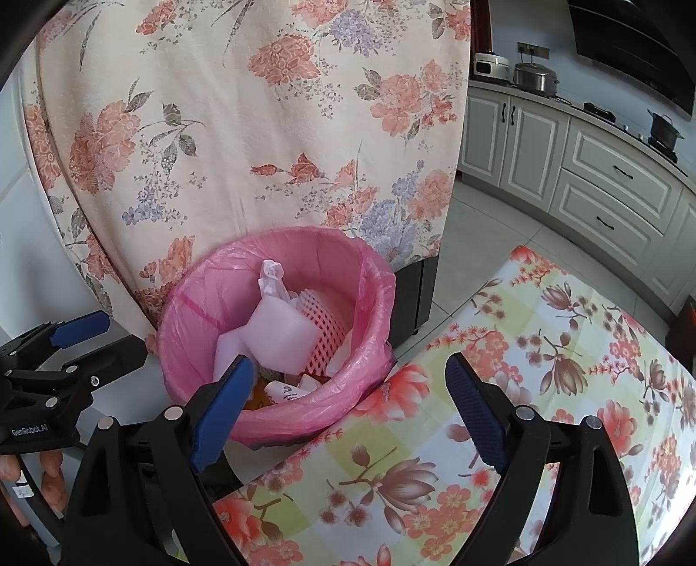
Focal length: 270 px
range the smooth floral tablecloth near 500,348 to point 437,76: 454 millimeters.
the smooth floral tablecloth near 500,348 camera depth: 256 millimeters.
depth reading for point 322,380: 289 millimeters.
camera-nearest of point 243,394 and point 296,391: Point 243,394.
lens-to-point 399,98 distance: 348 millimeters.
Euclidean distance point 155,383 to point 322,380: 300 millimeters.
